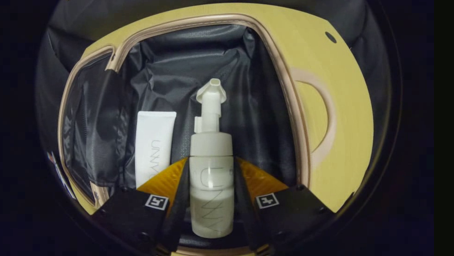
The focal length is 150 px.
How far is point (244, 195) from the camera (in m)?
0.08
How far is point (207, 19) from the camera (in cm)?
23.0
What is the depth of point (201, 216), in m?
0.10
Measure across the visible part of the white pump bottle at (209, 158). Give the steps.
Physical size: about 3.7 cm
Opposite edges: (189, 158), (233, 158)
Size in pixels = 233 - 189 = 44 px
